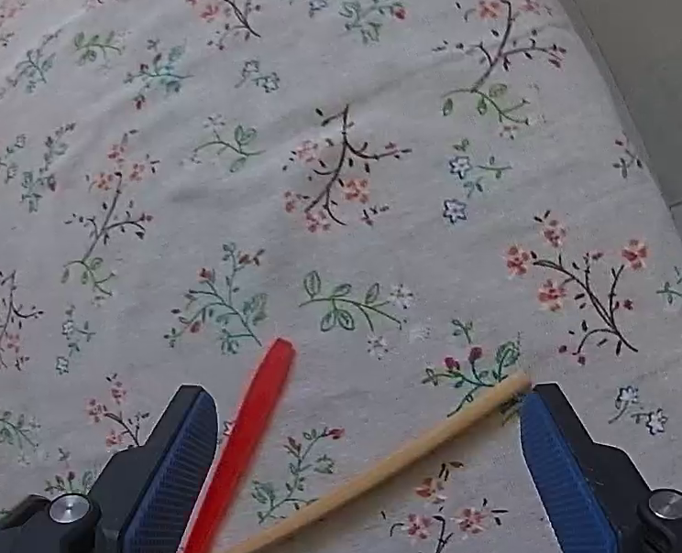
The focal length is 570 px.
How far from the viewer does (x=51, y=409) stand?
258 mm

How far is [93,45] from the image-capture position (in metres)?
0.293

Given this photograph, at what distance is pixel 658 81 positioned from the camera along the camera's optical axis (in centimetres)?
50.4

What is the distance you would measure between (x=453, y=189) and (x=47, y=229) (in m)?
0.214

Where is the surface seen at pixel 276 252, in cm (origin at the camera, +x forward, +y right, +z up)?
(23.5, -2.7, 1.0)

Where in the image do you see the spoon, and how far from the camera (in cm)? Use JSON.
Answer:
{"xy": [246, 445], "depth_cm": 22.6}

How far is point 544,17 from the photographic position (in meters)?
0.220

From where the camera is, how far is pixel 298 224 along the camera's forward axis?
23.5 centimetres

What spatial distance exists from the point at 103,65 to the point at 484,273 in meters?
0.238

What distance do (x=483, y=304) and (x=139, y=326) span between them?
6.05 inches

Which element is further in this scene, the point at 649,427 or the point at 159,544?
the point at 649,427

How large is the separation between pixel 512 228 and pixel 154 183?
0.167m

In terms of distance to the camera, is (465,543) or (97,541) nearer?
(97,541)

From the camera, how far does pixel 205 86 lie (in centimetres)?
26.2

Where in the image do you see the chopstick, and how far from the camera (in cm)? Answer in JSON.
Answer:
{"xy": [365, 485], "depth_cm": 20.9}

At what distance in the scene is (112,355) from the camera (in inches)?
9.92

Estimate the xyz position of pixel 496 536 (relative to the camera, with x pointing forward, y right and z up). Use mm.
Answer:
(192, 58, -100)

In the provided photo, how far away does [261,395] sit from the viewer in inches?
8.97

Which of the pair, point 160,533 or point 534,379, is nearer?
point 160,533
